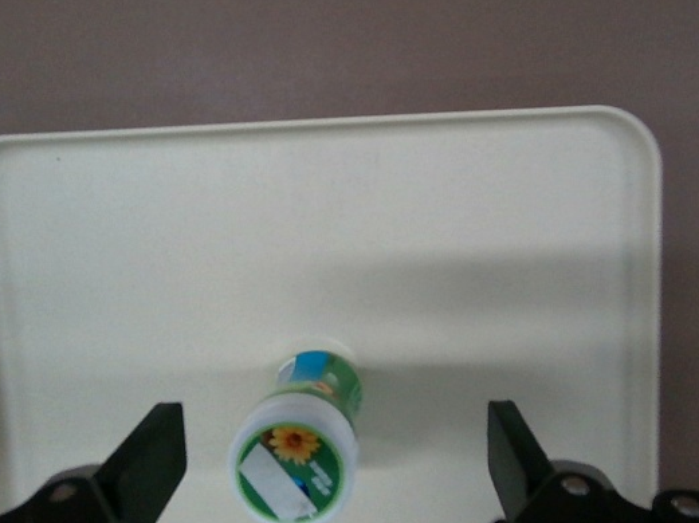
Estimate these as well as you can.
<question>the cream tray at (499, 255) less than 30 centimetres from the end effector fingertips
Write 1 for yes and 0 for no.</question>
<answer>1</answer>
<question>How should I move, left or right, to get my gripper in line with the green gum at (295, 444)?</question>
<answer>left</answer>
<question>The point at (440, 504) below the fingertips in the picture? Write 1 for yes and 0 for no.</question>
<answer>1</answer>
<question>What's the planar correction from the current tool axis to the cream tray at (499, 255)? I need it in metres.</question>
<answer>right by 0.081, up by 0.021</answer>
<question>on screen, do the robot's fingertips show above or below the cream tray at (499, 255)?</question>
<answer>below</answer>
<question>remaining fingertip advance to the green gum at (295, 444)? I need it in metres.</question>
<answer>0.057</answer>
